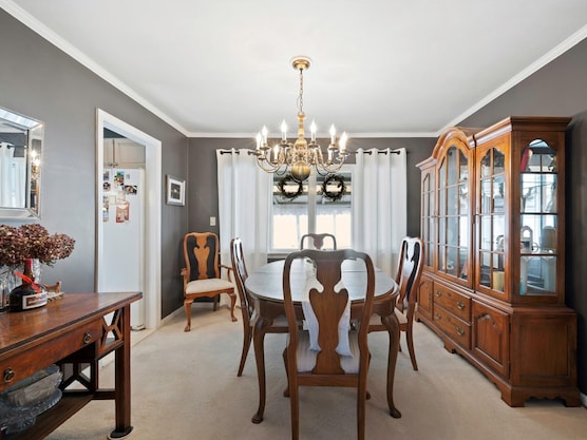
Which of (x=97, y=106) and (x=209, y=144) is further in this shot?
(x=209, y=144)

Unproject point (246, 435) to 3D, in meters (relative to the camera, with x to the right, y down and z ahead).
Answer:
(-0.26, 1.22, 1.64)

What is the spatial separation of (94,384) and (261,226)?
2.60 m

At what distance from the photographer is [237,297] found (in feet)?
12.7

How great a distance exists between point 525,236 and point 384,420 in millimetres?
1542

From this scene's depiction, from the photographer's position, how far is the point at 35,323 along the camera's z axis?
129 centimetres

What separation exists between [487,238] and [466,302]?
56 centimetres

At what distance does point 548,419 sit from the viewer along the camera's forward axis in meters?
1.66

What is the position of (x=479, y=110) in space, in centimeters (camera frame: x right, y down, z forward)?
(201, -118, 297)

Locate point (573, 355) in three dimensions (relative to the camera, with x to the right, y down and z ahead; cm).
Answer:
(184, 88, 176)

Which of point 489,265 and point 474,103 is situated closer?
point 489,265

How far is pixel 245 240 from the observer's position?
4087mm

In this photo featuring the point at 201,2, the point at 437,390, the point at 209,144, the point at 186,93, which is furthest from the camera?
the point at 209,144

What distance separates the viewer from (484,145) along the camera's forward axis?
218 cm

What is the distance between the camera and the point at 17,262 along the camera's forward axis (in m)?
1.51

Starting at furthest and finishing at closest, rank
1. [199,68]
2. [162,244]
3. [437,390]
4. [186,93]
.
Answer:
[162,244], [186,93], [199,68], [437,390]

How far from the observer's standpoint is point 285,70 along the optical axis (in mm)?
2329

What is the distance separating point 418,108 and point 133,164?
337 cm

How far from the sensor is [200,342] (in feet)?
9.62

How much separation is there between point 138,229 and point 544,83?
403 centimetres

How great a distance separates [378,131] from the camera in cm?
396

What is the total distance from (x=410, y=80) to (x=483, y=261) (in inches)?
64.8

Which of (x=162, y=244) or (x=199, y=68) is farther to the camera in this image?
(x=162, y=244)
